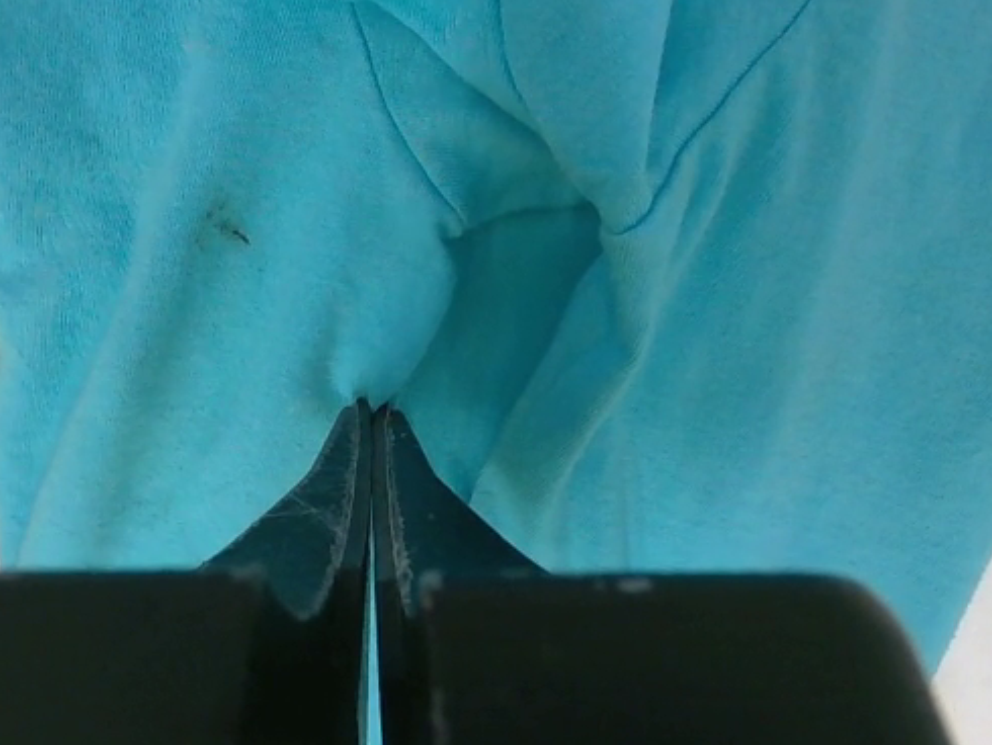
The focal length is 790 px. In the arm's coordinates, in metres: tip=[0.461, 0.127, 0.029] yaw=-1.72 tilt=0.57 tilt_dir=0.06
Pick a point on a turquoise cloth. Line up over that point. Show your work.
Turquoise cloth: at (600, 148)
Where the gripper would land: (376, 418)
Error right in the image ≈ 0.035 m
Error up in the image ≈ 0.054 m
Image right, in the arm's axes = (cos(yaw), sin(yaw)) = (cos(-1.72), sin(-1.72)) = (-0.149, -0.989)
Image up, in the arm's axes = (-sin(yaw), cos(yaw)) = (0.989, -0.149)
Move = error right × image right + error up × image up = 0.035 × (-0.149, -0.989) + 0.054 × (0.989, -0.149) = (0.048, -0.043) m
New position = tip + move = (0.461, 0.127) + (0.048, -0.043) = (0.509, 0.084) m
Length of the move = √(0.048² + (-0.043)²) = 0.064 m
Lined up already (within 0.02 m)? 0.064 ≥ 0.02, so no
